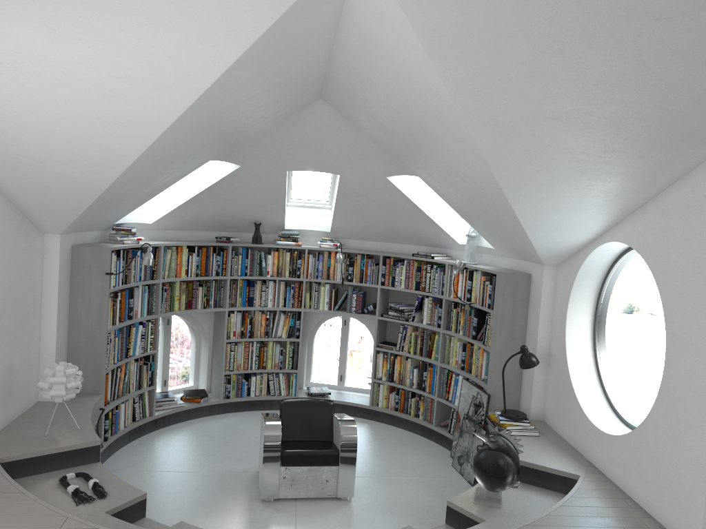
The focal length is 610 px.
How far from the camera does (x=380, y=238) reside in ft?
25.1

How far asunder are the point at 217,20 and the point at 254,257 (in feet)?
16.0

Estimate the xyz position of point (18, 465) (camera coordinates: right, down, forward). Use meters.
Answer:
(-2.34, 1.54, 4.28)

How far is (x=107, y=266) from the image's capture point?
558 centimetres

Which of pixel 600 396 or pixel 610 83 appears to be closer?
pixel 610 83

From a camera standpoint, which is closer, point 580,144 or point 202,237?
point 580,144

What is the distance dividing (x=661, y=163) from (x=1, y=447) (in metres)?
4.86

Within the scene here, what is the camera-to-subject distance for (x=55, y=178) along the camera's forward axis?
4204 millimetres

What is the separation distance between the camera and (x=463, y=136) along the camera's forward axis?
3.63 m

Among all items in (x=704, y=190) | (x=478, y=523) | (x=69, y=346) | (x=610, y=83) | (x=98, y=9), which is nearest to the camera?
(x=98, y=9)

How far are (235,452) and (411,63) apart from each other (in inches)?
182

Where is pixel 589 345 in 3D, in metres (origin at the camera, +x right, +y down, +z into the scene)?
(2.11, 0.89, 5.45)

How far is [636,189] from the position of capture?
13.5 feet

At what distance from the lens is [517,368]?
602 centimetres

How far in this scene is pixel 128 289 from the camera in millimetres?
6113

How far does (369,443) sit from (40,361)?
3.44 meters

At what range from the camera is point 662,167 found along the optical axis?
381 centimetres

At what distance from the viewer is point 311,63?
12.8 ft

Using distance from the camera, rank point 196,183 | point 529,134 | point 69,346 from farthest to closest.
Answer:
point 196,183 > point 69,346 > point 529,134

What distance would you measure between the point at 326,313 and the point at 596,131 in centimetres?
469

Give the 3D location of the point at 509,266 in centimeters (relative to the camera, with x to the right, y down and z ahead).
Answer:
(165, 22, 641)

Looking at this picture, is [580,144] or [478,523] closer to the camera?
[580,144]

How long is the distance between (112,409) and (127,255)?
1.52 metres
